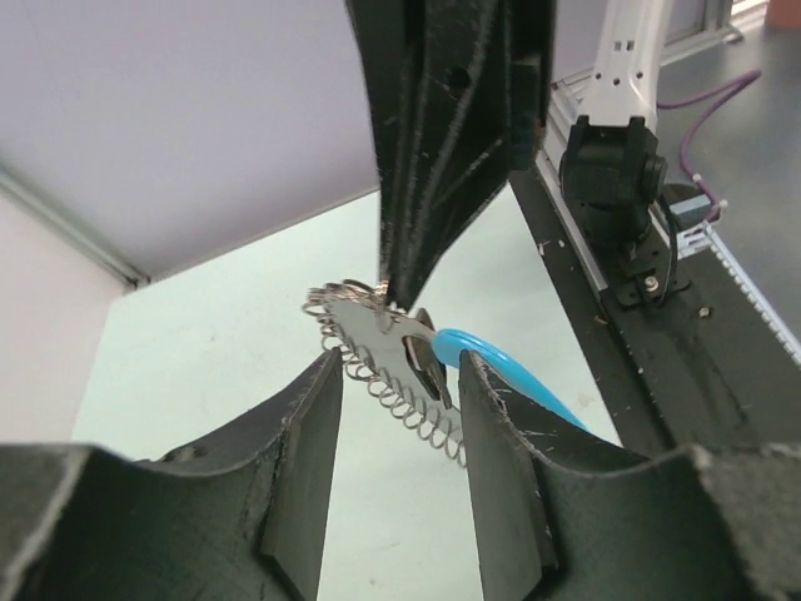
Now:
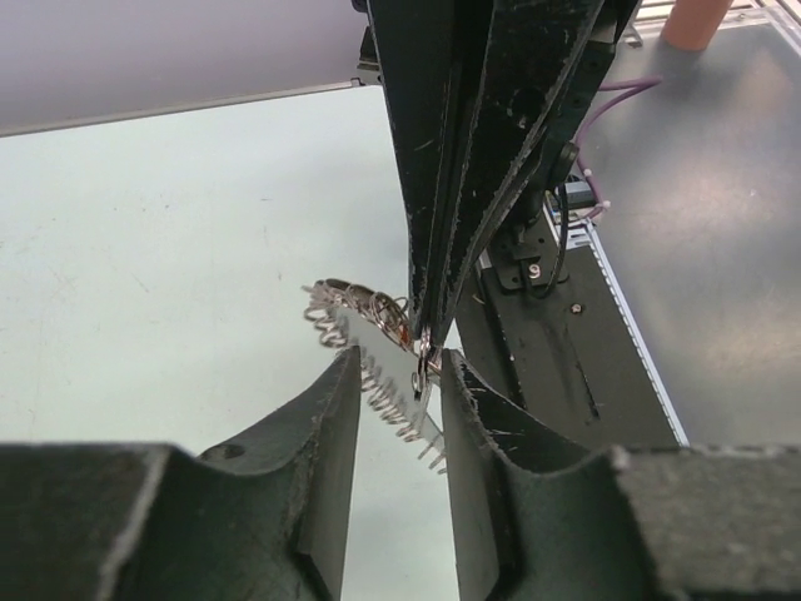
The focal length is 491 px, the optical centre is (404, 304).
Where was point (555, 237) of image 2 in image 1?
[668, 246]
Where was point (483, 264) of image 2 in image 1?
[599, 285]
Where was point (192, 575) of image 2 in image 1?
on the gripper
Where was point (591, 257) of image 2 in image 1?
[714, 259]
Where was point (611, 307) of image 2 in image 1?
[746, 305]
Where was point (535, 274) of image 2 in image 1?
[652, 286]
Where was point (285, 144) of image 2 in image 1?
hidden
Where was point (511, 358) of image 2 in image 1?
[639, 371]
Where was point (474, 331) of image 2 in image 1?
[600, 350]
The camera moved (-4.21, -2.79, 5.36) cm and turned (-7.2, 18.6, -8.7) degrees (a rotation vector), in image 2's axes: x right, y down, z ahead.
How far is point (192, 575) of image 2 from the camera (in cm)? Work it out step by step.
Match in image 1: it moves with the camera, so can't triangulate
Depth by eye ~ 4.1 cm
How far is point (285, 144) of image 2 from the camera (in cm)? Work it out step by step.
Match in image 1: hidden, so can't triangulate
Depth by eye ~ 59.0 cm
